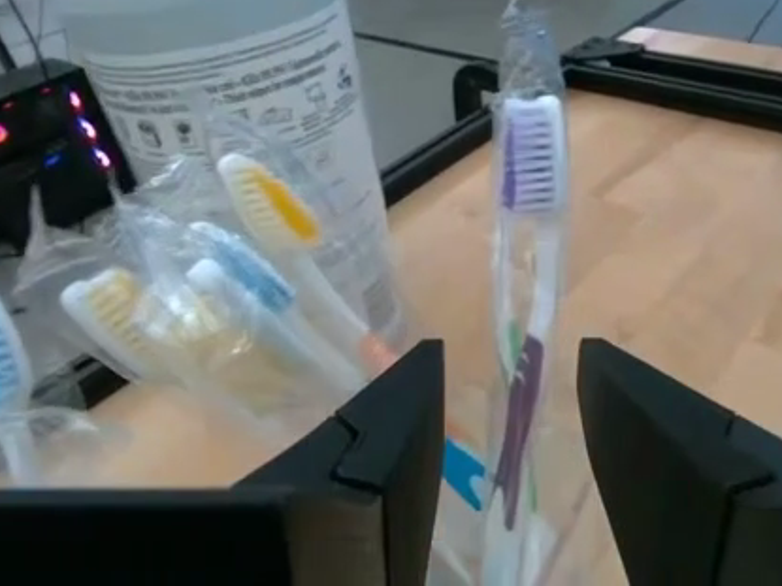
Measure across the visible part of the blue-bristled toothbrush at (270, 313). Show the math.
Real size ≈ 1.4 cm
Edges: (254, 333), (291, 288)
Size in the image = sqrt((291 - 254)^2 + (333 - 288)^2) = 58 px
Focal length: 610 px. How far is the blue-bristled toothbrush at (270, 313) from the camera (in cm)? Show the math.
Distance = focal length * real size / size in the image = 610 * 1.4 / 58 = 14.7 cm
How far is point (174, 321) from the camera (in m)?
0.14
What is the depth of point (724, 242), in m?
0.38
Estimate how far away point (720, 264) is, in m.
0.37
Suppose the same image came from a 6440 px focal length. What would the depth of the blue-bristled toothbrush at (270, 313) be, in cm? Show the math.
Distance = focal length * real size / size in the image = 6440 * 1.4 / 58 = 155.4 cm
